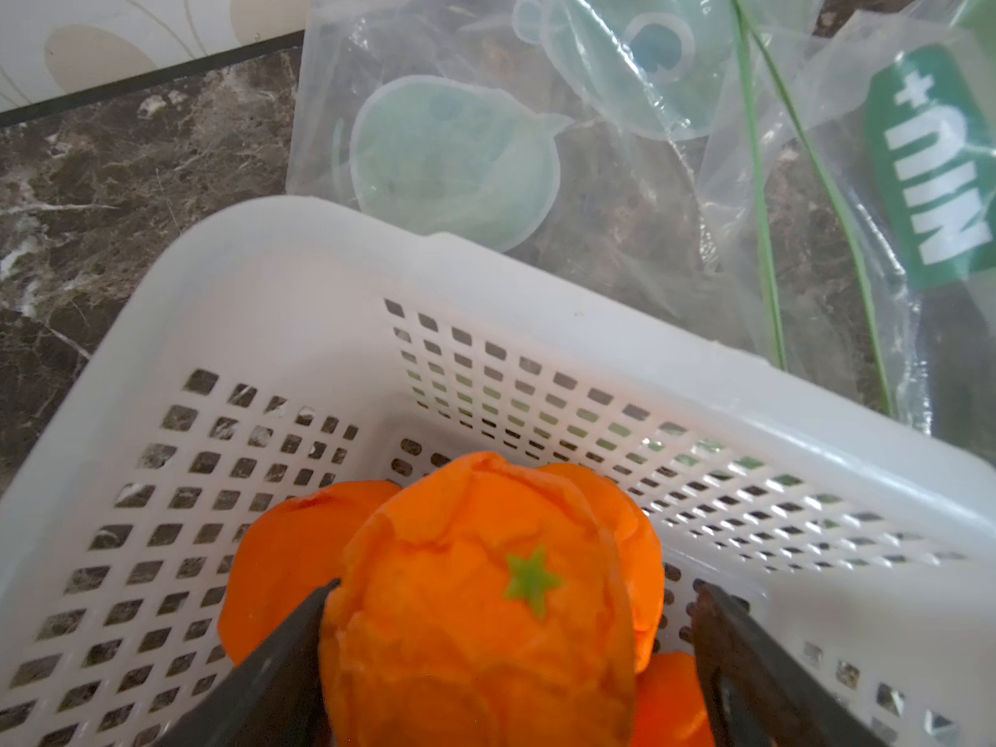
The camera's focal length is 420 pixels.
(1) If I wanted my jaws lined up with the orange at (291, 548), how far would I slide sideways?
Options: left by 6.8 cm | right by 6.8 cm
Solution: left by 6.8 cm
(2) Is the closest approach of the TCP's axis to the white basket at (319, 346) within 5 cm?
Options: No | Yes
Solution: No
(3) I need the approach-axis distance from the fingertips to the white basket.
Options: 5.6 cm | 8.8 cm
Solution: 5.6 cm
(4) In the direction the fingers point, how far is the orange at (291, 548) ahead of the jaws?
Options: 2.8 cm | 1.7 cm
Solution: 2.8 cm
